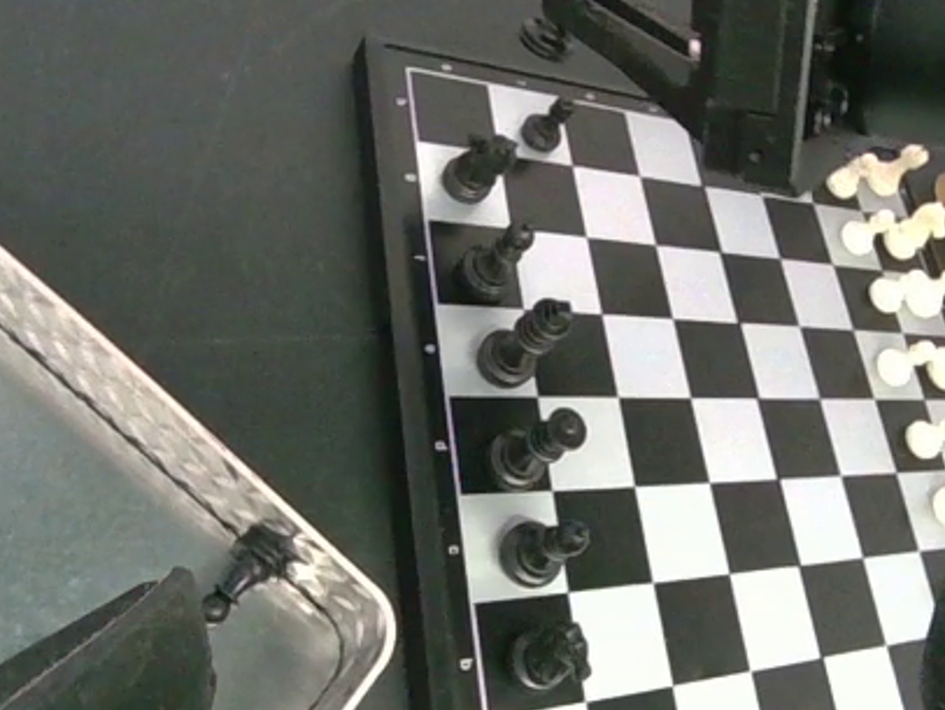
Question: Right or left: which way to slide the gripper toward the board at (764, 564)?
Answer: right

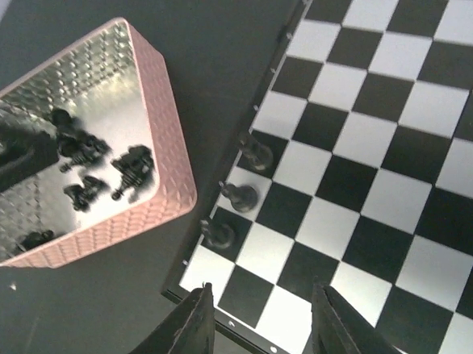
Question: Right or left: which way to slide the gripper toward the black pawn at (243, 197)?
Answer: left

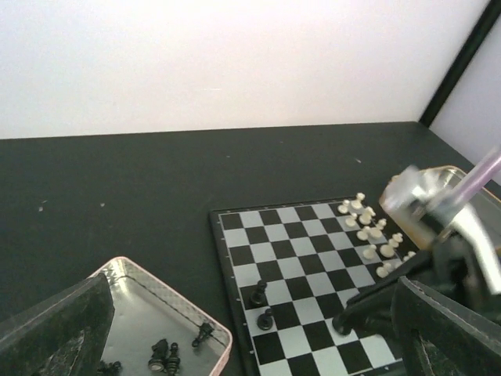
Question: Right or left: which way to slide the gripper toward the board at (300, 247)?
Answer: right

